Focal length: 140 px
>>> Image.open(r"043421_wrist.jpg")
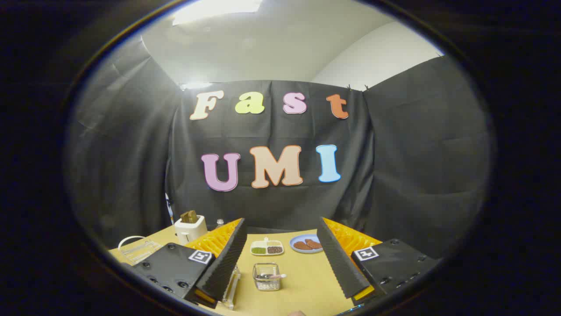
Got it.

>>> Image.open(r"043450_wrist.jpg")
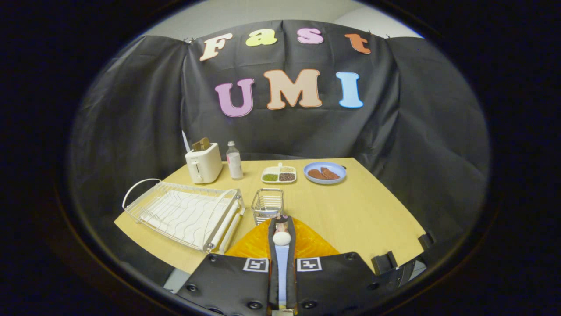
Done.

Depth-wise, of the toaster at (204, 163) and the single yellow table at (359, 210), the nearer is the single yellow table.
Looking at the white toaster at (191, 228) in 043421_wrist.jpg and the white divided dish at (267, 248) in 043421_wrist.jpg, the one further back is the white divided dish.
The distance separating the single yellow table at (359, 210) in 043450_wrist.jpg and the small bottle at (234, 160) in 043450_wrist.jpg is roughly 54.0 cm.
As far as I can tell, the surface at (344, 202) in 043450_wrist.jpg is 44.3 cm from the camera.
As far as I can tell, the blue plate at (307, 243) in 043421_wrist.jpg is 59.4 cm from the camera.
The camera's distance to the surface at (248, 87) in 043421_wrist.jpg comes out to 110.2 cm.
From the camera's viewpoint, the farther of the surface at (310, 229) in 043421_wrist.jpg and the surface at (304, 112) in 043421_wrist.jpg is the surface at (304, 112) in 043421_wrist.jpg.
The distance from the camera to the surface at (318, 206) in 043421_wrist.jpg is 91.7 cm.
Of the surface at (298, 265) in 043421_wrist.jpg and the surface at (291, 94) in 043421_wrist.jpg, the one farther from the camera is the surface at (291, 94) in 043421_wrist.jpg.
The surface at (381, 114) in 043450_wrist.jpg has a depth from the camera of 74.8 cm.
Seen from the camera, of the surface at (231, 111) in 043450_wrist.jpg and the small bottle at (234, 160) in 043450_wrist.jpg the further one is the surface at (231, 111) in 043450_wrist.jpg.
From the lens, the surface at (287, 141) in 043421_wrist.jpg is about 101.7 cm away.
